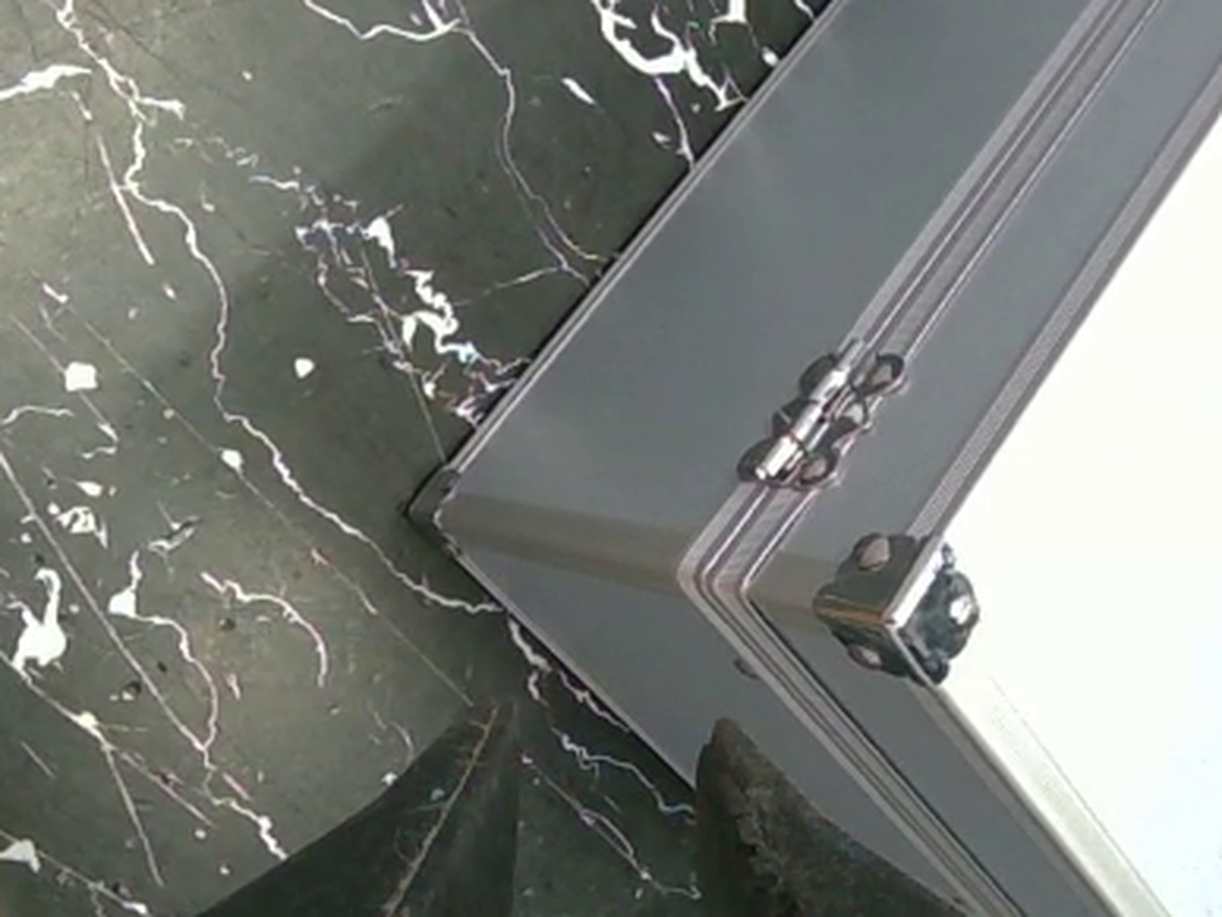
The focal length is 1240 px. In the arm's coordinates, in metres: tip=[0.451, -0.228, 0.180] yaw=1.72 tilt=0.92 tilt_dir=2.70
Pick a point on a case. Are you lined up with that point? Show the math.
Case: pixel (971, 449)
Going straight down, the gripper lands at: (192, 578)
Offset right in the image: about 0.069 m
Offset up in the image: about 0.033 m
Image right, in the arm's axes = (cos(yaw), sin(yaw)) = (cos(1.72), sin(1.72)) = (-0.149, 0.989)
Image up, in the arm's axes = (-sin(yaw), cos(yaw)) = (-0.989, -0.149)
Move = offset right * image right + offset up * image up = 0.069 * (-0.149, 0.989) + 0.033 * (-0.989, -0.149) = (-0.043, 0.063) m
New position = tip + move = (0.451, -0.228) + (-0.043, 0.063) = (0.408, -0.165) m
Distance to move = sqrt((-0.043)^2 + 0.063^2) = 0.076 m
Lined up (within 0.02 m)? 0.076 >= 0.02, so no
